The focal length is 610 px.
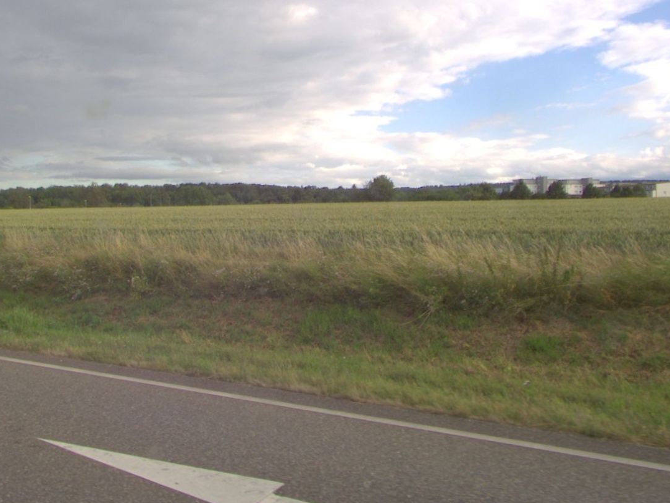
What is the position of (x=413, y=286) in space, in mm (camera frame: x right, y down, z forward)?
(1206, 532, 9955)

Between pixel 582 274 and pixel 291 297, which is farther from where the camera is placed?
pixel 291 297

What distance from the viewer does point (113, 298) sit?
12.2 metres

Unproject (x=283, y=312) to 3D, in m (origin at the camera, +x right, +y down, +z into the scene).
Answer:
(-0.92, 1.01, 10.54)

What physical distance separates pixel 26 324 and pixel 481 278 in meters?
7.43

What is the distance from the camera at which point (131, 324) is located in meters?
11.1

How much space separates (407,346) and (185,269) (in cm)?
520

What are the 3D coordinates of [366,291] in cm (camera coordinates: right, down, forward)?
(49, 64, 1024)

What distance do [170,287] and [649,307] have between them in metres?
8.16

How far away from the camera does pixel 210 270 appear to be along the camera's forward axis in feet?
39.2

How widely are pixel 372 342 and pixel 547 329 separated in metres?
2.43

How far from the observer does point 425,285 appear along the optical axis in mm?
9935

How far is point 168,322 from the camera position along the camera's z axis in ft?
35.9

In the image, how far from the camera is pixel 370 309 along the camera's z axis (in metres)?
10.2

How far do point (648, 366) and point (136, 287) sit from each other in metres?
8.76

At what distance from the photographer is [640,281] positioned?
9.28 metres

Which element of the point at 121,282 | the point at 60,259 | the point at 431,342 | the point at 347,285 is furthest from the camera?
the point at 60,259

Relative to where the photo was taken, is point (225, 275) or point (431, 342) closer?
point (431, 342)

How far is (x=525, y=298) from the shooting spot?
958 cm

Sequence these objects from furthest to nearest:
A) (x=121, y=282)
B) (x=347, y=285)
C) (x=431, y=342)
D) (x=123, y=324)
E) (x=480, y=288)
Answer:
(x=121, y=282) > (x=123, y=324) > (x=347, y=285) > (x=480, y=288) > (x=431, y=342)

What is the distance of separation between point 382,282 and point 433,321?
1.23 metres

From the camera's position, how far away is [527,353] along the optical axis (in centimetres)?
859

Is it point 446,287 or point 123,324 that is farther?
point 123,324
